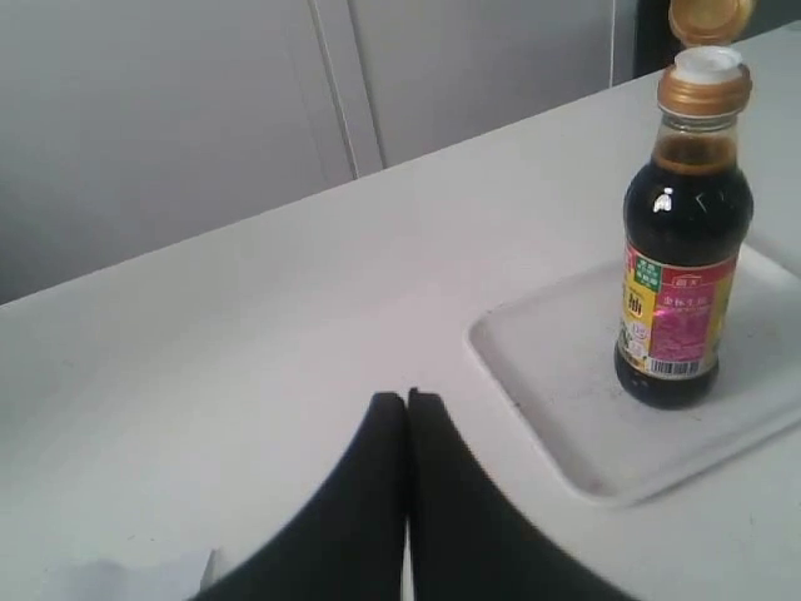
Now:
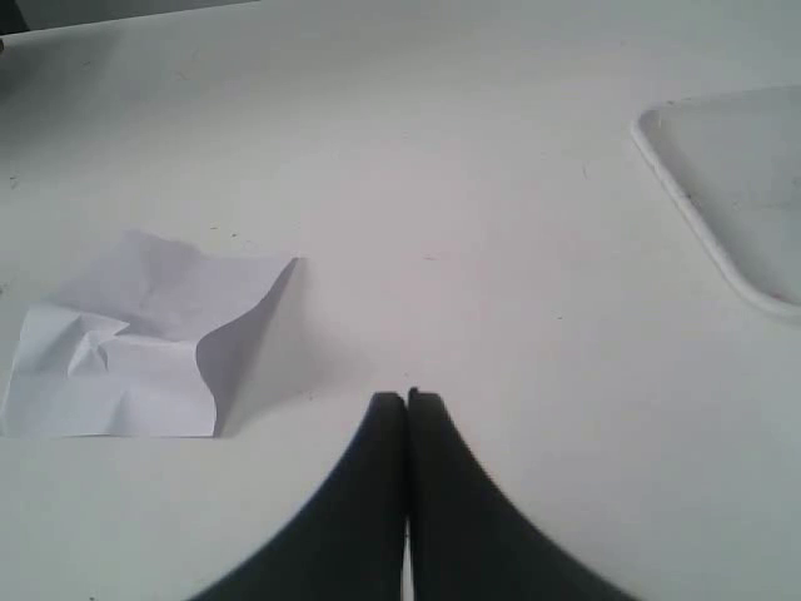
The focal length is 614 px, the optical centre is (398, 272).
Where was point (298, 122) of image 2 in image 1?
[189, 392]
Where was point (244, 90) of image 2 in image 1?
[132, 367]
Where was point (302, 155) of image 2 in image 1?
[199, 430]
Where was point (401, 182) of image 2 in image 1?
[291, 439]
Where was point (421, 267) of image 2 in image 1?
hidden
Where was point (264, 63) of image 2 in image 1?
[146, 331]
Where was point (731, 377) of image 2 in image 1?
hidden
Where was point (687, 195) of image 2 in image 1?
[515, 404]
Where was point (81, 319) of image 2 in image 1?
out of view
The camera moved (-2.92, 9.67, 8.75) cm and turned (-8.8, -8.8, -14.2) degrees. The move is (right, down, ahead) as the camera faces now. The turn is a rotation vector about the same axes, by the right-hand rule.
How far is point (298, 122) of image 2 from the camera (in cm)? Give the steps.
Same point in image 1: (189, 392)
Lens distortion: small
Without the rotation = (189, 392) rotated by (8.8, 8.8, 14.2) degrees = (281, 254)
Parallax in y = 254 − 122 = 132 px
Pixels from centre = 254 − 272 = -18 px
Depth = (focal length × move down − pixels from centre × move ahead) / parallax = (614 × 9.67 − (-18) × 8.75) / 132 = (5937.38 − (-157.5)) / 132 = 6094.88 / 132 = 46.2 cm
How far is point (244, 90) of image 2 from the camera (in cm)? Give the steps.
Same point in image 1: (132, 367)
Lens distortion: small
Without the rotation = (132, 367) rotated by (8.8, 8.8, 14.2) degrees = (235, 217)
Parallax in y = 217 − 90 = 127 px
Pixels from centre = 217 − 272 = -55 px
Depth = (focal length × move down − pixels from centre × move ahead) / parallax = (614 × 9.67 − (-55) × 8.75) / 127 = (5937.38 − (-481.25)) / 127 = 6418.63 / 127 = 50.5 cm
